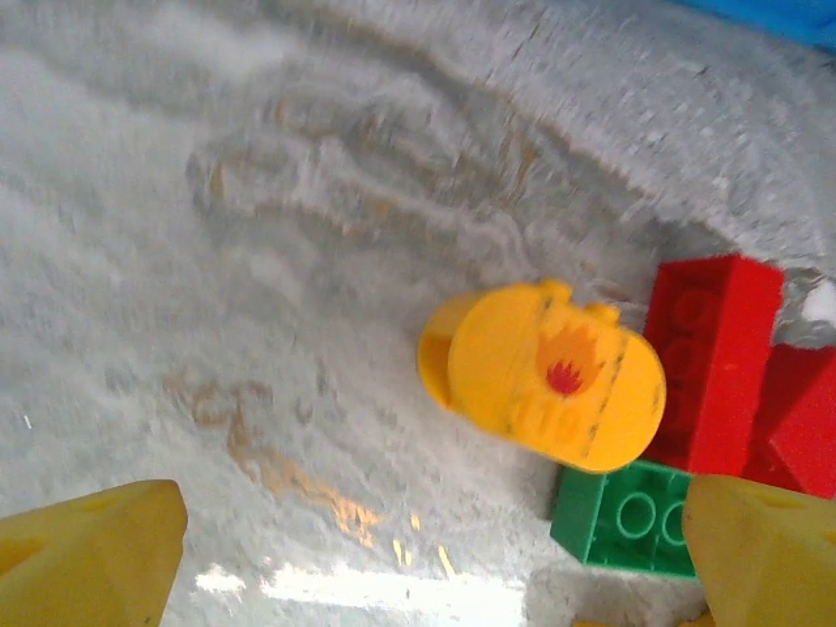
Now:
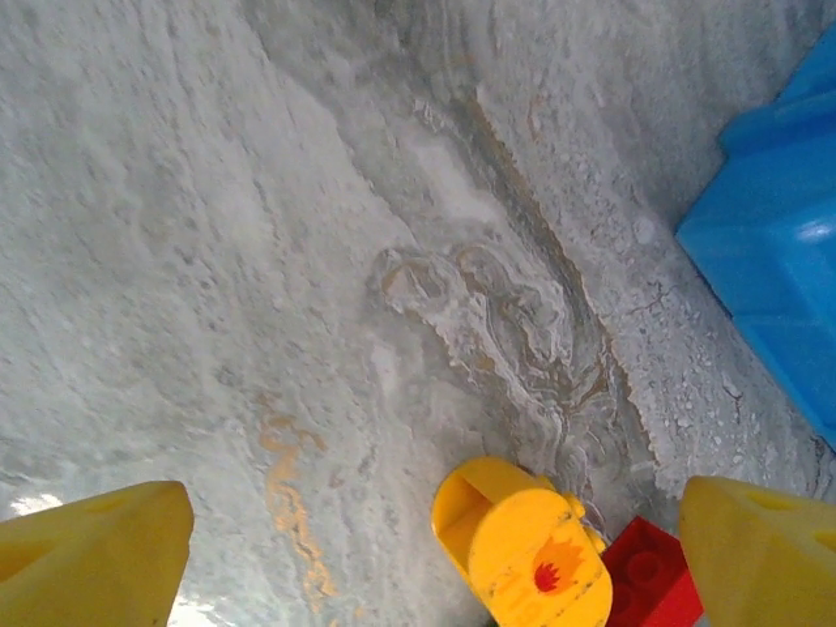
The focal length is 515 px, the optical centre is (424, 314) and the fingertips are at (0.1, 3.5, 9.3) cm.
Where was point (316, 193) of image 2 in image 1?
[76, 145]
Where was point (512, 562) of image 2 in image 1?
[513, 384]
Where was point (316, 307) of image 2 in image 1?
[160, 260]
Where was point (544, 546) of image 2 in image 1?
[539, 349]
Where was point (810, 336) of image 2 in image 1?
out of view
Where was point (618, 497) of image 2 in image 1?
[626, 256]
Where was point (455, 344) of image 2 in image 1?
[335, 207]
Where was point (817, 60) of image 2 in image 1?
out of view
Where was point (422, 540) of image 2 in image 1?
[435, 420]
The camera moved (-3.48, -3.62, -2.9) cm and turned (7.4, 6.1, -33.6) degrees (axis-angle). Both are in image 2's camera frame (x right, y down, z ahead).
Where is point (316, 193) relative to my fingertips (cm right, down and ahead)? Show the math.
Match in image 1: (76, 145)
Lens distortion: small
Without the rotation = (76, 145) rotated by (-7.4, -6.1, 33.6) degrees = (156, 26)
Parallax in y = 26 - 193 = -167 px
Pixels from centre = 26 - 314 = -288 px
Depth = (focal length * move down - pixels from centre * move ahead) / parallax = (515 * (-3.62) - (-288) * (-2.9)) / (-167) = (-1864.3 - 835.2) / (-167) = -2699.5 / (-167) = 16.2 cm
Right of the camera = (x - centre x) * depth / focal length = (316 - 424) * 16.2 / 515 = -3.4 cm
Down from the camera = (y - centre y) * depth / focal length = (193 - 314) * 16.2 / 515 = -3.8 cm
From the fingertips = (right, down, depth) - fingertips = (-3.4, -3.8, 16.2) - (0.1, 3.5, 9.3) = (-3.5, -7.3, 6.9) cm
Between the fingers? no
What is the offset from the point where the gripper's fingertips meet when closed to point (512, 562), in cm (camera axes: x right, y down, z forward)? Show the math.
Match in image 1: (513, 384)
Lens distortion: small
Without the rotation = (513, 384) rotated by (-7.4, -6.1, 33.6) degrees = (388, 472)
Parallax in x = 388 - 512 = -124 px
Pixels from centre = 388 - 424 = -36 px
Depth = (focal length * move right - pixels from centre * move ahead) / parallax = (515 * (-3.48) - (-36) * (-2.9)) / (-124) = (-1792.2 - 104.4) / (-124) = -1896.6 / (-124) = 15.3 cm
Right of the camera = (x - centre x) * depth / focal length = (512 - 424) * 15.3 / 515 = 2.6 cm
Down from the camera = (y - centre y) * depth / focal length = (562 - 314) * 15.3 / 515 = 7.4 cm
From the fingertips = (right, down, depth) - fingertips = (2.6, 7.4, 15.3) - (0.1, 3.5, 9.3) = (2.5, 3.9, 6.0) cm
Between the fingers? no
